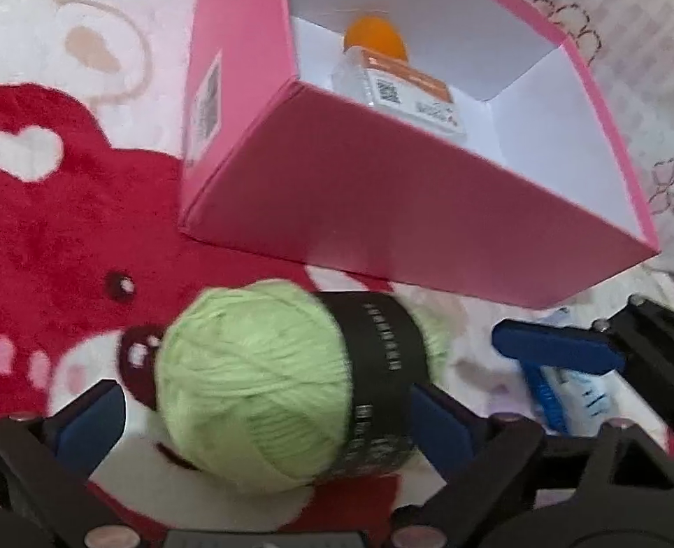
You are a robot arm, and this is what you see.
Question: Which one is more distant from the lens: the green yarn ball at [256, 388] or the small packet at [403, 97]?
Answer: the small packet

Question: the depth at pixel [136, 14]? No need to be exact.
Answer: 0.27 metres

Question: Would you say pixel [274, 113] sits under 0.29 metres away from the camera? Return a boolean.
Answer: true

Question: Depth order question: does pixel [596, 142] come after the open pink box at [396, 227] going away from the camera? Return a boolean.
Answer: true

Question: Say the depth of pixel [341, 43]. No need to be exact.
Answer: 0.37 metres

Question: Given pixel [500, 24] and pixel [379, 459], return the one farther from the camera.
Answer: pixel [500, 24]

